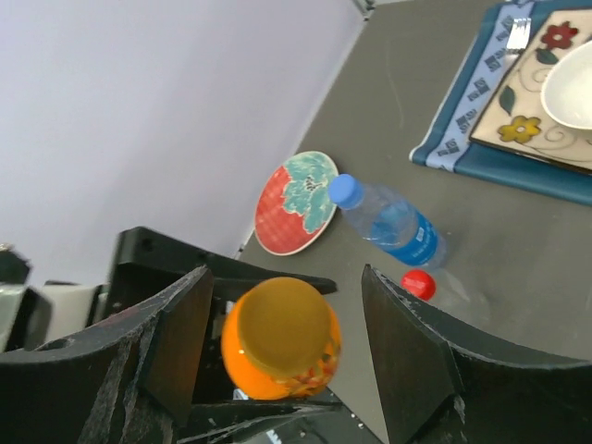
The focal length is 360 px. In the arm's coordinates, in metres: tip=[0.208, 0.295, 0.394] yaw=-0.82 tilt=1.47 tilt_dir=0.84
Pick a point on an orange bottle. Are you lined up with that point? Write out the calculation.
Orange bottle: pixel (280, 332)
Going straight down, the gripper lands at: (299, 280)
Error right in the picture ≈ -0.010 m
Error up in the picture ≈ -0.021 m
Picture right, in the arm's axes = (cos(yaw), sin(yaw)) = (cos(-0.82), sin(-0.82)) = (0.682, -0.731)
Picture up, in the arm's axes = (-sin(yaw), cos(yaw)) = (0.731, 0.682)
Move = error right × picture right + error up × picture up = -0.010 × (0.682, -0.731) + (-0.021) × (0.731, 0.682) = (-0.022, -0.007) m
Goal = tip + move = (0.208, 0.295) + (-0.022, -0.007) = (0.186, 0.288) m
Length of the move = √((-0.022)² + (-0.007)²) = 0.023 m
Lined up (within 0.02 m)? 0.023 ≥ 0.02, so no
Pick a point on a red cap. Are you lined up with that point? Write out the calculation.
Red cap: pixel (418, 282)
Going straight down, the gripper lands at: (299, 280)
Error right in the picture ≈ -0.026 m (as if seen from straight overhead; perspective puts the point's pixel right of the landing spot)
Error up in the picture ≈ 0.073 m
Picture right, in the arm's axes = (cos(yaw), sin(yaw)) = (cos(-0.82), sin(-0.82)) = (0.682, -0.731)
Picture up, in the arm's axes = (-sin(yaw), cos(yaw)) = (0.731, 0.682)
Move = error right × picture right + error up × picture up = -0.026 × (0.682, -0.731) + 0.073 × (0.731, 0.682) = (0.036, 0.069) m
Goal = tip + move = (0.208, 0.295) + (0.036, 0.069) = (0.244, 0.364) m
Length of the move = √(0.036² + 0.069²) = 0.078 m
Lined up (within 0.02 m)? 0.078 ≥ 0.02, so no
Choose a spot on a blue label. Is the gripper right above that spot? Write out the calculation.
Blue label: pixel (418, 252)
Going straight down, the gripper lands at: (299, 280)
Error right in the picture ≈ -0.048 m (as if seen from straight overhead; perspective puts the point's pixel right of the landing spot)
Error up in the picture ≈ 0.145 m
Picture right, in the arm's axes = (cos(yaw), sin(yaw)) = (cos(-0.82), sin(-0.82)) = (0.682, -0.731)
Picture up, in the arm's axes = (-sin(yaw), cos(yaw)) = (0.731, 0.682)
Move = error right × picture right + error up × picture up = -0.048 × (0.682, -0.731) + 0.145 × (0.731, 0.682) = (0.073, 0.134) m
Goal = tip + move = (0.208, 0.295) + (0.073, 0.134) = (0.281, 0.429) m
Length of the move = √(0.073² + 0.134²) = 0.153 m
Lined up (within 0.02 m)? 0.153 ≥ 0.02, so no
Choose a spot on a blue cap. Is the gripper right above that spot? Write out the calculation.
Blue cap: pixel (346, 190)
Going straight down, the gripper lands at: (299, 280)
Error right in the picture ≈ -0.056 m (as if seen from straight overhead; perspective puts the point's pixel right of the landing spot)
Error up in the picture ≈ 0.159 m
Picture right, in the arm's axes = (cos(yaw), sin(yaw)) = (cos(-0.82), sin(-0.82)) = (0.682, -0.731)
Picture up, in the arm's axes = (-sin(yaw), cos(yaw)) = (0.731, 0.682)
Move = error right × picture right + error up × picture up = -0.056 × (0.682, -0.731) + 0.159 × (0.731, 0.682) = (0.078, 0.149) m
Goal = tip + move = (0.208, 0.295) + (0.078, 0.149) = (0.286, 0.444) m
Length of the move = √(0.078² + 0.149²) = 0.168 m
Lined up (within 0.02 m)? 0.168 ≥ 0.02, so no
